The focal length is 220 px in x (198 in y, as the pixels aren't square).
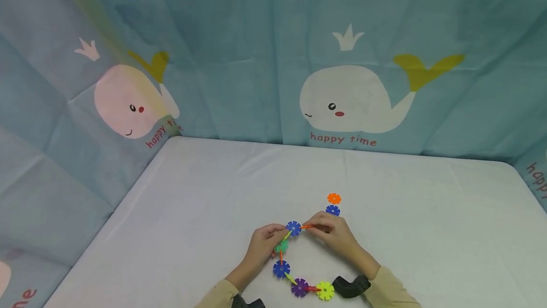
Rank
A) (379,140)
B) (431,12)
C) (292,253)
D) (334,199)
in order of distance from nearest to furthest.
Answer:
1. (431,12)
2. (292,253)
3. (334,199)
4. (379,140)

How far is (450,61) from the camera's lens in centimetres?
41.9

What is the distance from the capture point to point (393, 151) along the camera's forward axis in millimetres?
648

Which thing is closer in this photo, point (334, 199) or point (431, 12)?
point (431, 12)

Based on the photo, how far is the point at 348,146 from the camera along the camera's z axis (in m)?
0.66

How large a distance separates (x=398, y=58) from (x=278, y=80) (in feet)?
0.81

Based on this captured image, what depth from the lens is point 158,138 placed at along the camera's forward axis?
2.320ft

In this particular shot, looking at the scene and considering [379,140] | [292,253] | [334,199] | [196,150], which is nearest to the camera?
[292,253]

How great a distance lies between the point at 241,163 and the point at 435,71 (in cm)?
51.4

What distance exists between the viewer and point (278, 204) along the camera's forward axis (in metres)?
0.56

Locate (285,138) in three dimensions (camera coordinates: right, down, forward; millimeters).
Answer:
(36, -54, 678)

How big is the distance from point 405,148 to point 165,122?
0.74 metres

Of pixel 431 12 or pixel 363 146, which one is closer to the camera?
pixel 431 12

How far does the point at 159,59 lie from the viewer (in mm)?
511

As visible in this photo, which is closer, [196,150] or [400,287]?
[400,287]

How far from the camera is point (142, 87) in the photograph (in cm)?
62.8

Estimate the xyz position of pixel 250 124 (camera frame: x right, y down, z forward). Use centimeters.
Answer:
(-6.8, -9.9, 66.4)

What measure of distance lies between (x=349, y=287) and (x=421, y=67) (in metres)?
0.47

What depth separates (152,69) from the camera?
539mm

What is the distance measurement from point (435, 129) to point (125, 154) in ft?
2.66

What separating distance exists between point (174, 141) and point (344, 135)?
0.54 m

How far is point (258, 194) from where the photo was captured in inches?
22.97

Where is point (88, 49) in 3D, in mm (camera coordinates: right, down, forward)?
(-396, -249, 470)
